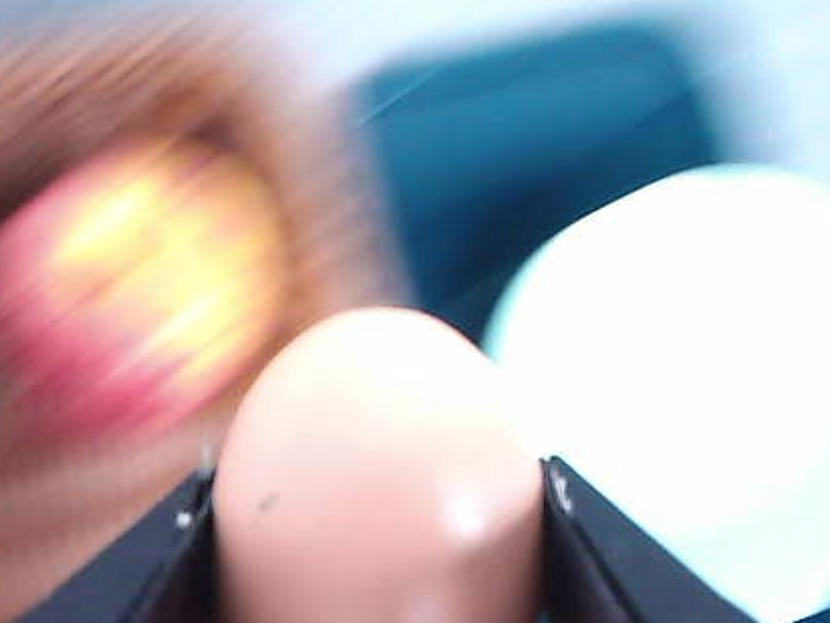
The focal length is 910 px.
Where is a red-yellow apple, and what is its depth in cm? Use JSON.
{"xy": [125, 293], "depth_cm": 23.2}
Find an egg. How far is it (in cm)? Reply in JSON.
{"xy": [375, 492], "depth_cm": 10.5}
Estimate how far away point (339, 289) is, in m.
0.266
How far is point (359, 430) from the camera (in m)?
0.107
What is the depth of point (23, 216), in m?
0.237
